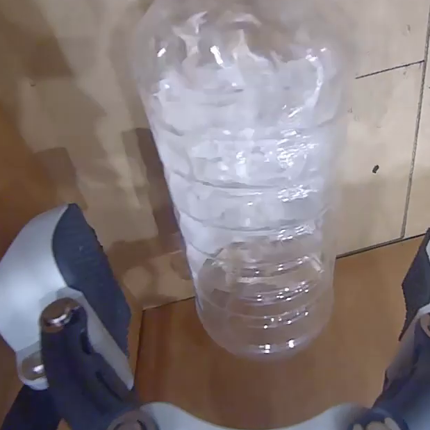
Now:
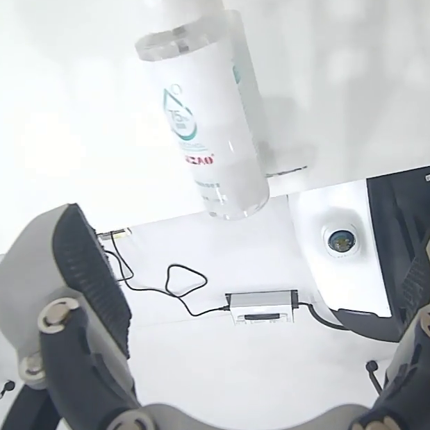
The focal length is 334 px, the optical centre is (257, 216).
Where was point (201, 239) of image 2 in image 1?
hidden
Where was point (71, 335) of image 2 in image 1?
on the gripper
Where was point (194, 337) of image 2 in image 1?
hidden
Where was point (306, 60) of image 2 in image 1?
hidden
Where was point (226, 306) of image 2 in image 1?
hidden
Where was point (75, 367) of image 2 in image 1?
on the gripper
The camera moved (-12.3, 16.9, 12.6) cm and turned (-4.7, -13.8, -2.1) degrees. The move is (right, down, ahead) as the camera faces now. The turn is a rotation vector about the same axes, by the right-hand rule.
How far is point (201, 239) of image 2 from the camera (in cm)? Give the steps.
In image 1: hidden, so can't triangulate
Depth ≈ 114.6 cm
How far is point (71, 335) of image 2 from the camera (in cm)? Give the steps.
In image 1: it moves with the camera, so can't triangulate
Depth ≈ 7.6 cm
